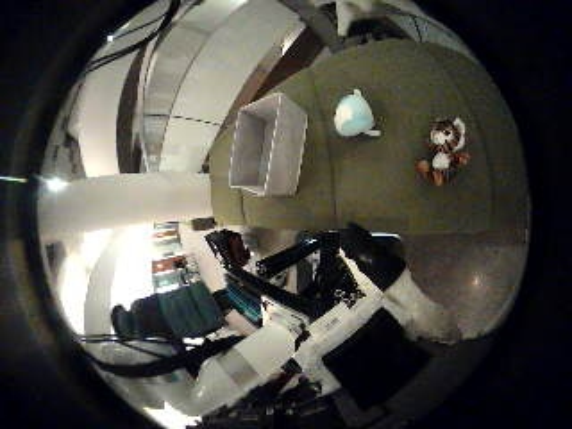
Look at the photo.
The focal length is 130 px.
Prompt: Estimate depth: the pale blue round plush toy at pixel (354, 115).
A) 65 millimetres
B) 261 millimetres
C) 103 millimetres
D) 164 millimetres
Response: B)

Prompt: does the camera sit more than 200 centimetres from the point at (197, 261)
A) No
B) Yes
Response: B)

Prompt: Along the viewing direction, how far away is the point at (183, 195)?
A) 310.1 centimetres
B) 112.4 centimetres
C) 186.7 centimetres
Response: B)

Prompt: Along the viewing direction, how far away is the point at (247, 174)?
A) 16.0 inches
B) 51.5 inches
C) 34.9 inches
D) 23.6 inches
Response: D)

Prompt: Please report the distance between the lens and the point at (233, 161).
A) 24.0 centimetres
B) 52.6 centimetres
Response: B)

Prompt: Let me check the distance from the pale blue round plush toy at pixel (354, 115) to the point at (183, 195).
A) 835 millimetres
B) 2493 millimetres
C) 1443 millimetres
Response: C)

